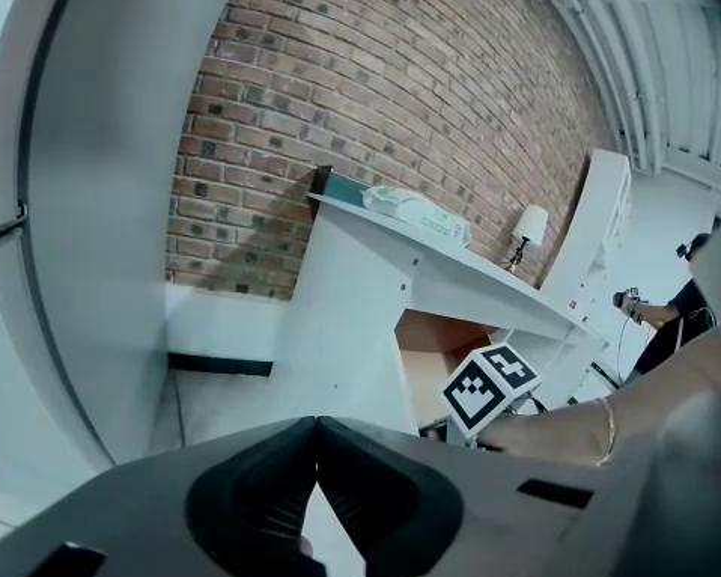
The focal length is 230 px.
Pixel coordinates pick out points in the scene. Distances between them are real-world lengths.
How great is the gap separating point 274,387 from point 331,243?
59.1 centimetres

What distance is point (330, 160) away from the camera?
2.250ft

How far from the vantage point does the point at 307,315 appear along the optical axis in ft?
1.942

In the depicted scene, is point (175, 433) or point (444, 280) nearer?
point (444, 280)

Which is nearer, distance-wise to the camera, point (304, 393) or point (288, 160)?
point (304, 393)

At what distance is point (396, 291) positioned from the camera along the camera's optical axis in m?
0.297

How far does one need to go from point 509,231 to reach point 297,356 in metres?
1.311

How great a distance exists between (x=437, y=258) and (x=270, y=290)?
0.670 meters

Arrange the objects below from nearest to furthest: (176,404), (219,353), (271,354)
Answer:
(176,404) → (219,353) → (271,354)

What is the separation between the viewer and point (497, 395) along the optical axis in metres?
0.187

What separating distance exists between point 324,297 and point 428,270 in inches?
11.43

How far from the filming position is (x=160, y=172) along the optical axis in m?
0.359

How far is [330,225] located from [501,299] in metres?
0.398

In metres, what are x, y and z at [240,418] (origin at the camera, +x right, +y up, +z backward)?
(-0.425, -0.478, -0.682)

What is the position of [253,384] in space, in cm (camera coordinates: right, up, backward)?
(-43.2, -40.2, -82.5)

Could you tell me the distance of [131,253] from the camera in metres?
0.298

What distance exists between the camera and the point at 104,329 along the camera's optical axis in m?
0.215

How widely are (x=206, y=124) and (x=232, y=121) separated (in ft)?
0.242

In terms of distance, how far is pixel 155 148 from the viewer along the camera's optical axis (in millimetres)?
301

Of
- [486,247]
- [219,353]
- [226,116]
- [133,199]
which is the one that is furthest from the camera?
[486,247]

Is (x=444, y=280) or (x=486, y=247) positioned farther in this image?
(x=486, y=247)

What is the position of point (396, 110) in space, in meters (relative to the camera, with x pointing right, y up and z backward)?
(0.146, 0.610, -0.698)

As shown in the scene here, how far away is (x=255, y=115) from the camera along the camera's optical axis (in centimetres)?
52.7
